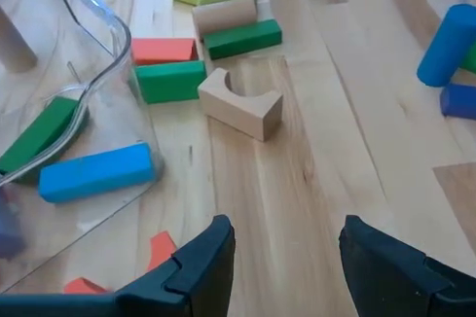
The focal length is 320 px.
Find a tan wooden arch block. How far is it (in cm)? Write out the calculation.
Position in the image: (250, 113)
Edge pixels: (202, 83), (279, 121)
Size in the image = √((279 − 202)² + (121 − 83)²) = 86 px
Actual size ≈ 6.7 cm
Depth = focal length × actual size ÷ size in the image = 320 × 6.7 ÷ 86 = 24.9 cm
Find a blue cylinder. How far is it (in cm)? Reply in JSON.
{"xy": [464, 22], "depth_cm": 23.4}
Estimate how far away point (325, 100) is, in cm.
27.5
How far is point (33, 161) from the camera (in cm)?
22.1
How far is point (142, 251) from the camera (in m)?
0.21
